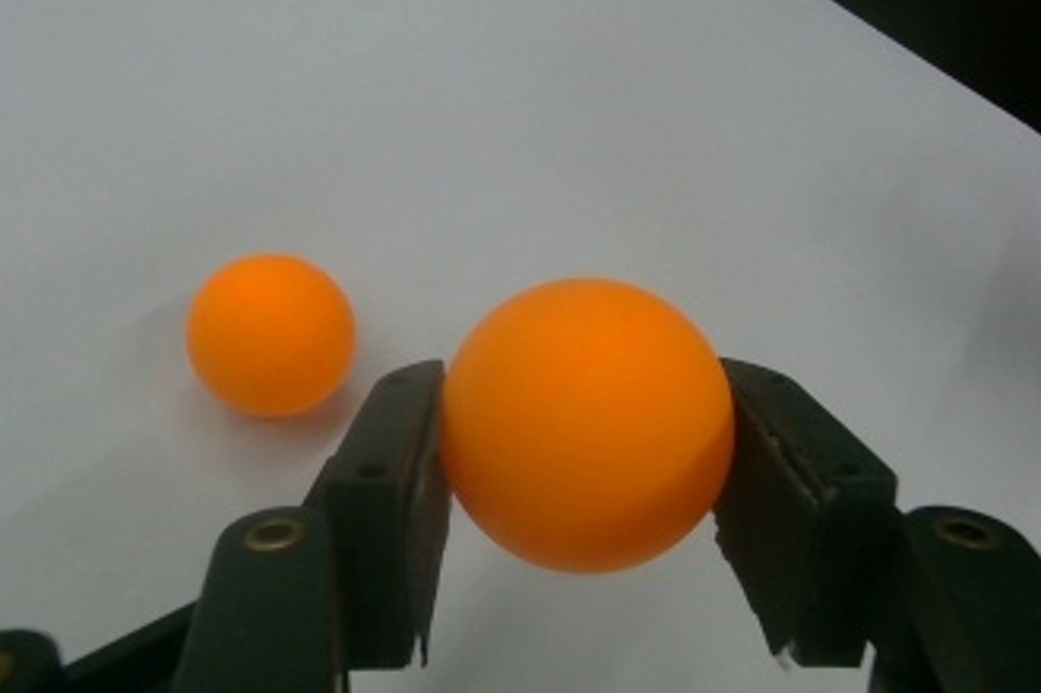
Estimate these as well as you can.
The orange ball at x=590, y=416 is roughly 3 centimeters across.
